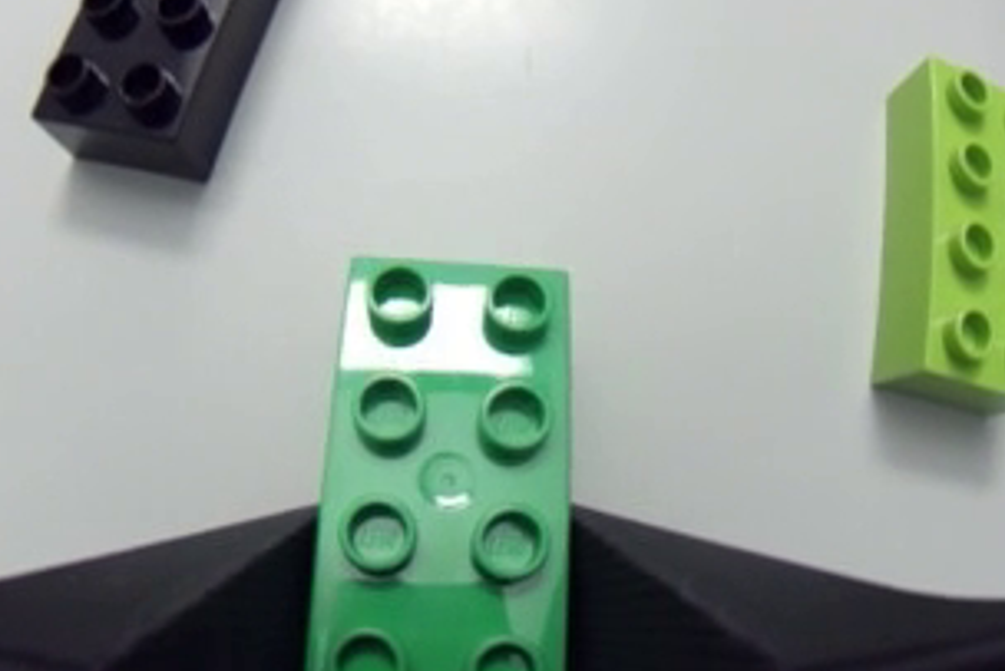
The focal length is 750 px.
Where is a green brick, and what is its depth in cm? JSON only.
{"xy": [438, 609], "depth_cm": 8.5}
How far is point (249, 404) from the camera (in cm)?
12.5
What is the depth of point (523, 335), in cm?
9.8
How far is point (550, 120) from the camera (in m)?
0.134
